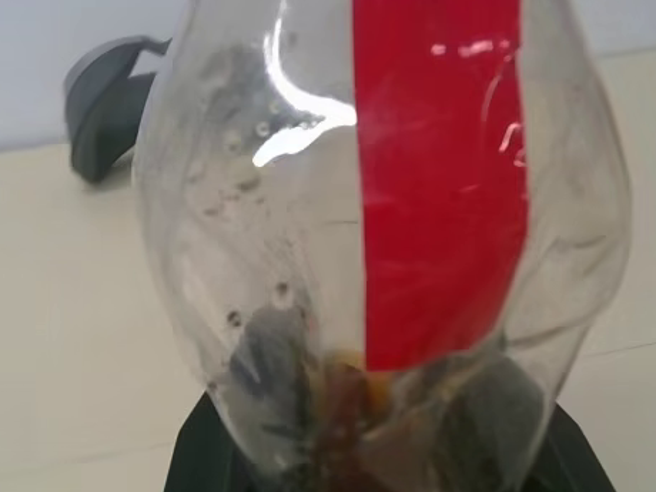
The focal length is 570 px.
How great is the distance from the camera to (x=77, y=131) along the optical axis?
1.219 feet

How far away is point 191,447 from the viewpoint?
2.64 inches

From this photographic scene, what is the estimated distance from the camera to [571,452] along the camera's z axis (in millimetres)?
70

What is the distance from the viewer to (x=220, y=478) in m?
0.062
